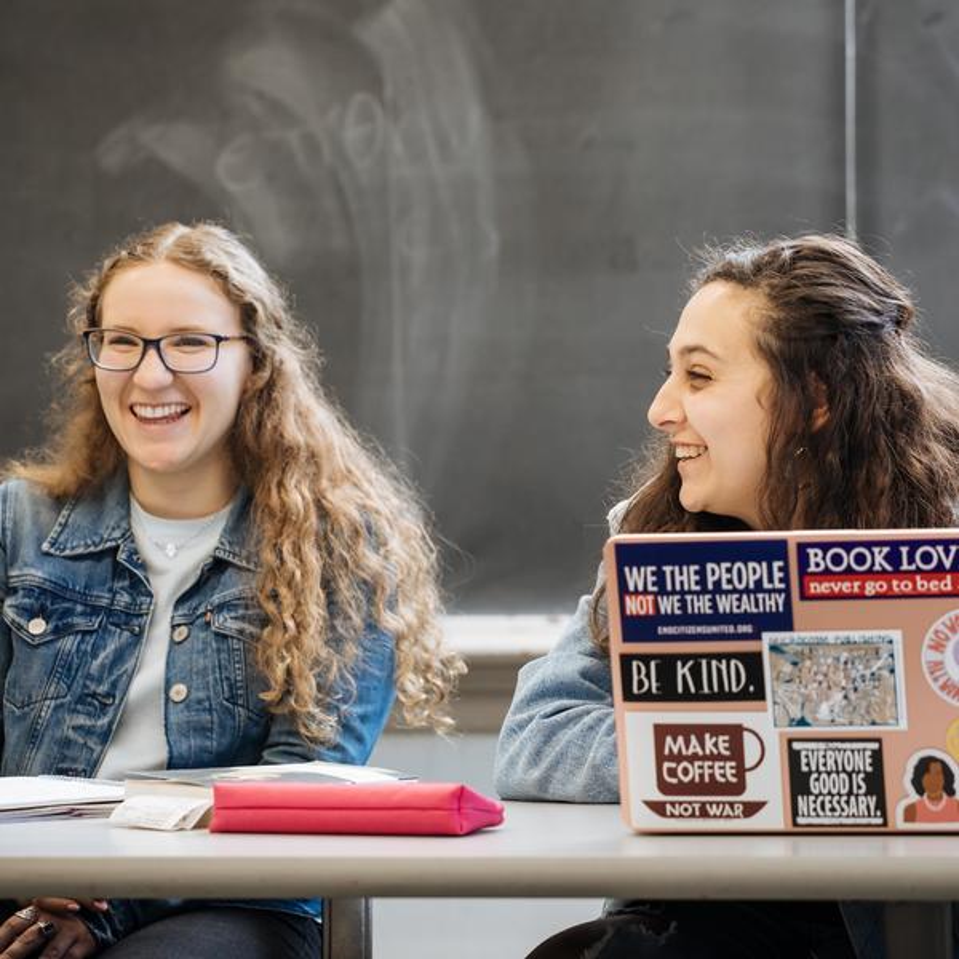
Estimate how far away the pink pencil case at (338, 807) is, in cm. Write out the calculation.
Edge pixels: (210, 809), (504, 809)
True size ≈ 19.6 cm
Size in pixels = 504 - 210 = 294 px
Focal length ≈ 2710 px
Distance = focal length * true size / size in pixels = 2710 * 19.6 / 294 = 180.7 cm
